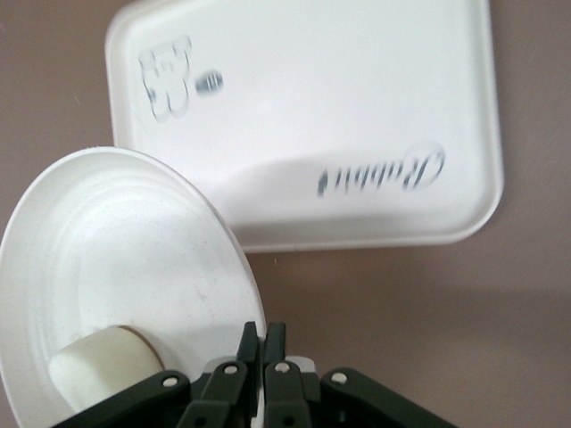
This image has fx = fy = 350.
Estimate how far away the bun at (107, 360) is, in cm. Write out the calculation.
Actual size: about 6.1 cm
Opposite edges: (55, 387), (147, 341)
Apparent size = sqrt((147 - 55)^2 + (387 - 341)^2) = 103 px
Depth = focal length * actual size / apparent size = 350 * 6.1 / 103 = 20.7 cm
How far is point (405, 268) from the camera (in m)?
0.234
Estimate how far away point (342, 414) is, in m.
0.104
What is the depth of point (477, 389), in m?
0.221
